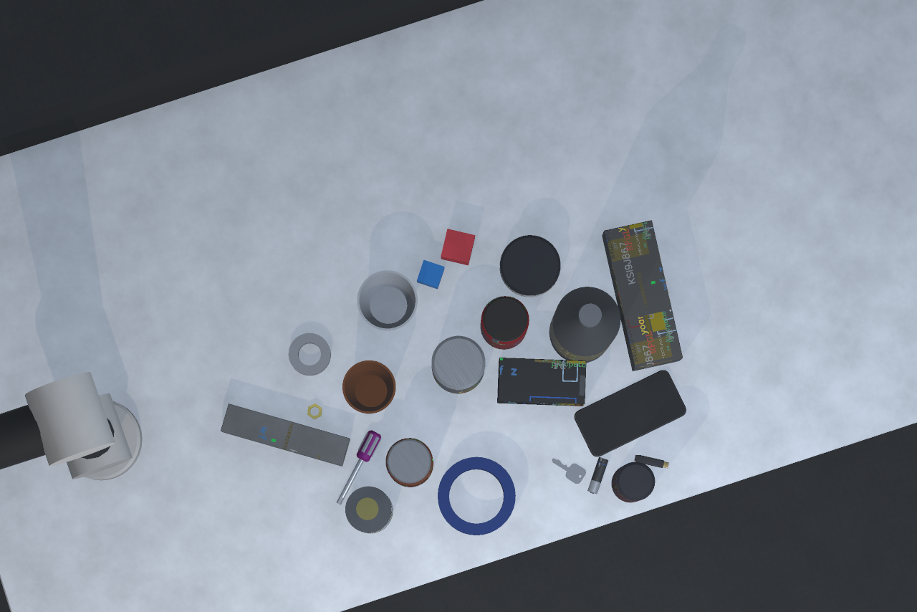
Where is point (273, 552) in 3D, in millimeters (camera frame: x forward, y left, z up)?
(4437, 258, -343)

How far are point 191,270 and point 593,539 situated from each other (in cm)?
113.7

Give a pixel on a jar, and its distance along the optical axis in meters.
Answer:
(409, 462), 4.322 meters

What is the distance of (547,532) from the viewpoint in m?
4.440

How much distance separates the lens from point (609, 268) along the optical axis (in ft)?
14.662

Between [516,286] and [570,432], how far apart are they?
219 millimetres

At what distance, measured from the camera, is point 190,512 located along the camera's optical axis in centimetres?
444.1

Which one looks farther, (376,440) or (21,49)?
(21,49)

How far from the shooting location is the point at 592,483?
443.2 cm

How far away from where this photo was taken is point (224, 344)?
4.460m

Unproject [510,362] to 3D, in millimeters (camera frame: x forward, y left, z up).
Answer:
(4383, -72, -78)

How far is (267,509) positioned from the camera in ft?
14.572

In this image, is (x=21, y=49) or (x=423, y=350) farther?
(x=21, y=49)

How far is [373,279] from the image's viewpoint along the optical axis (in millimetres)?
4399

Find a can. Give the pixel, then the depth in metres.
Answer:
(529, 266), 4.435 metres

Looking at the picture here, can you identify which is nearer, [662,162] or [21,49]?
[662,162]

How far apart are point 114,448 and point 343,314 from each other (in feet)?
1.300

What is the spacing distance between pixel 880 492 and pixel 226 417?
1.394 m

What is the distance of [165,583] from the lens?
443.3 cm
